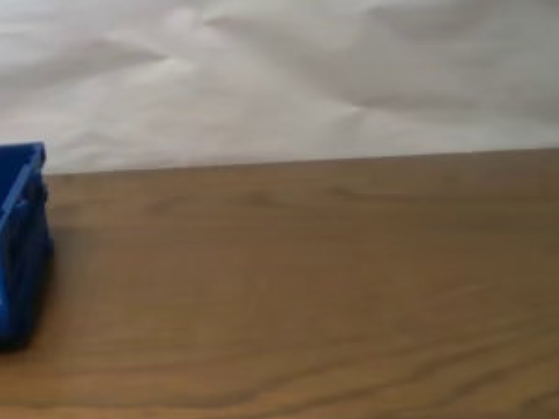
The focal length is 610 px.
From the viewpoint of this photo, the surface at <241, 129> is 611 millimetres away.
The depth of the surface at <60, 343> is 367 millimetres.
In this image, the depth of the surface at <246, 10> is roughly 559 millimetres.
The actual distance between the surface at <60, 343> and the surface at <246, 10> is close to 342 millimetres.
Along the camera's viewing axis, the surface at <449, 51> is 607 millimetres out.
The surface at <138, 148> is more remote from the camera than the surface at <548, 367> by 226 millimetres.
